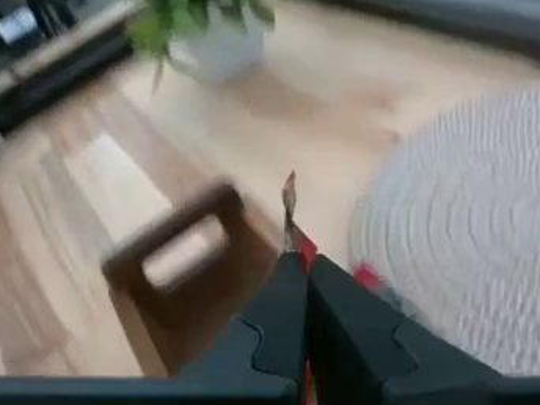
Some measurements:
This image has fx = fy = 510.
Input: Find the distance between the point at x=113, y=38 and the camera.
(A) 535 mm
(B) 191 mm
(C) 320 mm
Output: (A) 535 mm
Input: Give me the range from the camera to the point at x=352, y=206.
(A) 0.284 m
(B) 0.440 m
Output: (A) 0.284 m
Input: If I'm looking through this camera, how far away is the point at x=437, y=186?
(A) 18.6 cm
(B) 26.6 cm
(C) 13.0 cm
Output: (B) 26.6 cm
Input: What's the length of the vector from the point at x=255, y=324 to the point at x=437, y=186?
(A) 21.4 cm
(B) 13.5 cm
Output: (A) 21.4 cm
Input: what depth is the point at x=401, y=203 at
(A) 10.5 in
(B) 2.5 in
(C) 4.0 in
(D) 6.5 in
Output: (A) 10.5 in
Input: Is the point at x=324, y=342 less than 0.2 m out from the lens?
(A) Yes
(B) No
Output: (A) Yes
